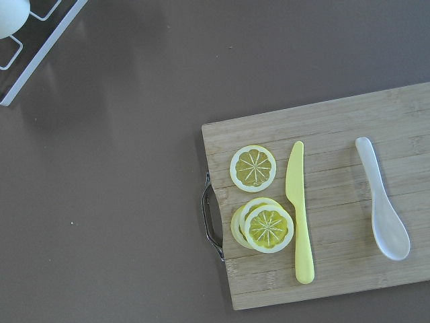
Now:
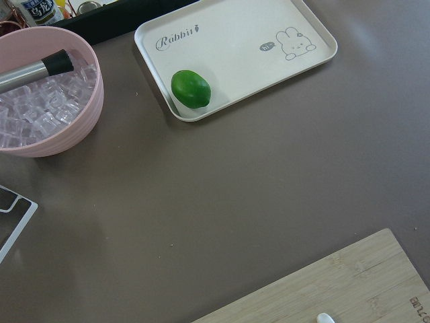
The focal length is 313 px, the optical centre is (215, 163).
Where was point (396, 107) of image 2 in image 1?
out of view
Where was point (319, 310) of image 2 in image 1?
[361, 134]
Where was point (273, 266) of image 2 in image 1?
[327, 88]
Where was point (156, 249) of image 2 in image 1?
[215, 48]
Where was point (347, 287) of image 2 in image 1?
[395, 121]
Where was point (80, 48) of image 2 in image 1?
out of view
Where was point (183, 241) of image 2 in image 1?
[243, 45]
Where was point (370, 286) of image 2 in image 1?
[418, 125]
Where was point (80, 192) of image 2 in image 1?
out of view
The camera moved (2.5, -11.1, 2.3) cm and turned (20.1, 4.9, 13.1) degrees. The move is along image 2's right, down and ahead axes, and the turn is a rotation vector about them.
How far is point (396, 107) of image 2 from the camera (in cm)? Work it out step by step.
Same point in image 1: out of view, so can't triangulate
Depth ≈ 49.6 cm
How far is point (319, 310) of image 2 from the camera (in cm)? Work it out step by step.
Same point in image 1: (361, 134)
Lens distortion: small
Without the rotation = (361, 134) rotated by (-20.1, -4.9, -13.1) degrees = (333, 215)
Parallax in y = 215 - 310 = -95 px
Pixels from centre = 215 - 163 = 52 px
Depth = (focal length · move down - pixels from centre · move ahead) / parallax = (313 · (-11.1) - 52 · 2.3) / (-95) = (-3474.3 - 119.6) / (-95) = -3593.9 / (-95) = 37.8 cm
